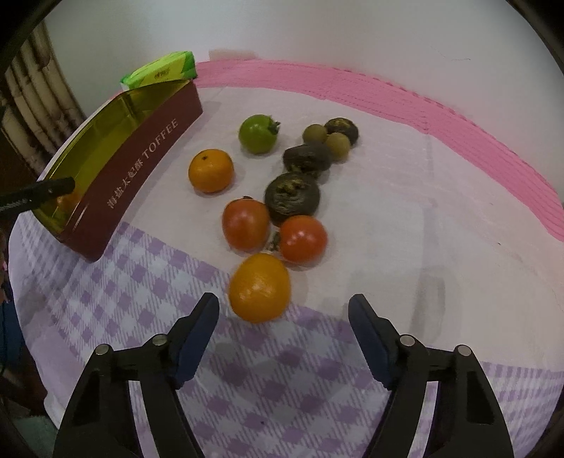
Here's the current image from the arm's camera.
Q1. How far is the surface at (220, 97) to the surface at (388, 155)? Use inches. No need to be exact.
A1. 9in.

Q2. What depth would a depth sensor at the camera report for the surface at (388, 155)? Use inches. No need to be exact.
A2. 8in.

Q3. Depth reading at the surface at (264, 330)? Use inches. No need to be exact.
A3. 5in.

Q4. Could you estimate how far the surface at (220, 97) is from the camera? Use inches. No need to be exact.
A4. 10in.

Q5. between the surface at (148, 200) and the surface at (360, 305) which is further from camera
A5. The surface at (148, 200).

